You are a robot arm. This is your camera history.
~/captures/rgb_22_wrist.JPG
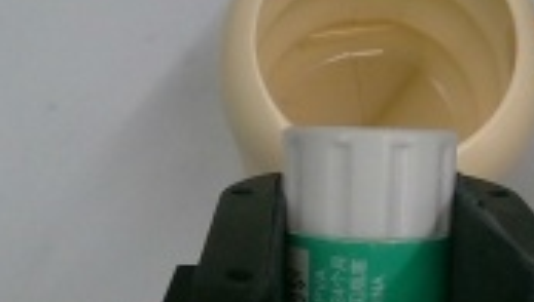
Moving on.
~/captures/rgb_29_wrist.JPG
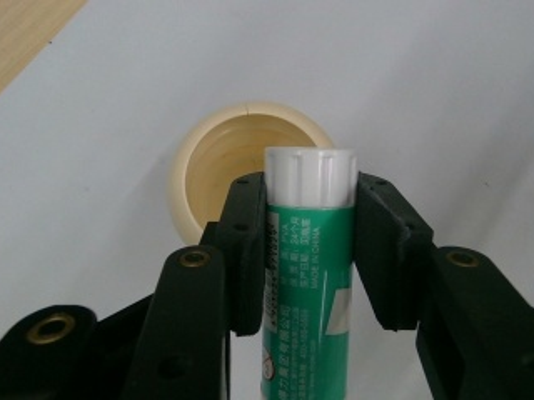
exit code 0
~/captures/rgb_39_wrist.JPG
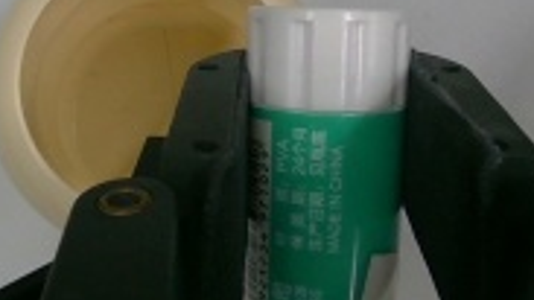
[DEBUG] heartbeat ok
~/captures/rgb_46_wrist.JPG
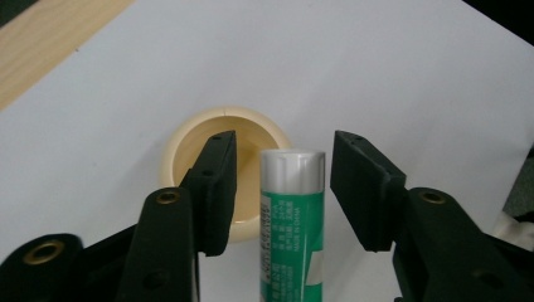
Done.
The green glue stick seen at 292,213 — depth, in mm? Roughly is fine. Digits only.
92
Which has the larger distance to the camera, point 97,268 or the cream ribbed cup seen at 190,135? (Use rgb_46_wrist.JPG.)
cream ribbed cup seen at 190,135
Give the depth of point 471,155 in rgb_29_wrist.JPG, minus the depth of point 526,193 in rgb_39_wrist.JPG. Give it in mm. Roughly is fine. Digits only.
227
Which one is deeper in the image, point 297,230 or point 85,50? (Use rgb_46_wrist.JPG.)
point 85,50
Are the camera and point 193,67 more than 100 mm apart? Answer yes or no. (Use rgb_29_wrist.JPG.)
yes
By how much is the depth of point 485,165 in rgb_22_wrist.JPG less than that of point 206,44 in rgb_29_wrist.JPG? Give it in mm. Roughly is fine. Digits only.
125
